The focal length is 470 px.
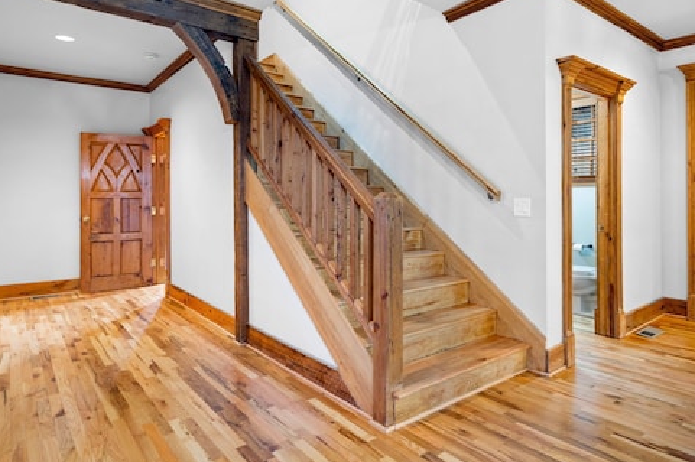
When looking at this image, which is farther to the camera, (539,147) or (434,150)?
(434,150)

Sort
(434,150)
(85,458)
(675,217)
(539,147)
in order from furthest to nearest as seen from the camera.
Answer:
(675,217) > (434,150) > (539,147) > (85,458)

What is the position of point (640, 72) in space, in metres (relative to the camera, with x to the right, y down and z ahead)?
(2.67, -1.44, 4.07)

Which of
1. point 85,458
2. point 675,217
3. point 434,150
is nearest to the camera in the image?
point 85,458

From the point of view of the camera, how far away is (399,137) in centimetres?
408

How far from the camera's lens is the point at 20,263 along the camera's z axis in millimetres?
6006

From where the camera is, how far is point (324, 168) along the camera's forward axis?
9.66 feet

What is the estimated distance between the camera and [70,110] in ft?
20.4

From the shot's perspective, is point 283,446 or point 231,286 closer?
point 283,446

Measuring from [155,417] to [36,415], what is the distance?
2.22 ft

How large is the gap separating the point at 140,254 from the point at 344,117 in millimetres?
3634

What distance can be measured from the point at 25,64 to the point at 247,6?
3.48 meters

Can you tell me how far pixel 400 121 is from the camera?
4036 mm

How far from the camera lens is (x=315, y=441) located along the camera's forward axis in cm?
241

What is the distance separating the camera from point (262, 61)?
19.1 ft

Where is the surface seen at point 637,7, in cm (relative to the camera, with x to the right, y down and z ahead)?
(229, -176, 350)

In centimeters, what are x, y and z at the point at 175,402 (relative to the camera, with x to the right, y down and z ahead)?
(-100, 100, 290)

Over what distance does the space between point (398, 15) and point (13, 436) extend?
3.93m

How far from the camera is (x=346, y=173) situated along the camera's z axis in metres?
2.70

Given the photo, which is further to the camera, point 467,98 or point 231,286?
point 231,286

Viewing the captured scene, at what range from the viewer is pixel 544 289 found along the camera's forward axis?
3.12 m

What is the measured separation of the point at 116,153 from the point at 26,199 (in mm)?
1146

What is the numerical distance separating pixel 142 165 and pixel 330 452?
5.41 m
